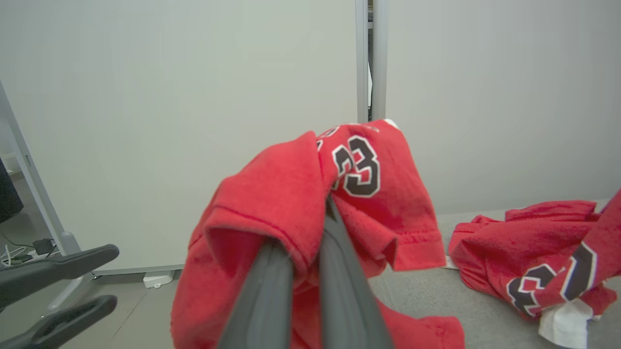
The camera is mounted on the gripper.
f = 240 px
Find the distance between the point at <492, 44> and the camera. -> 0.597m.
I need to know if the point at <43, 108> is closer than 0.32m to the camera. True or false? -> false
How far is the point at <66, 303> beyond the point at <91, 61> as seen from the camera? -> Roughly 0.122m farther from the camera.
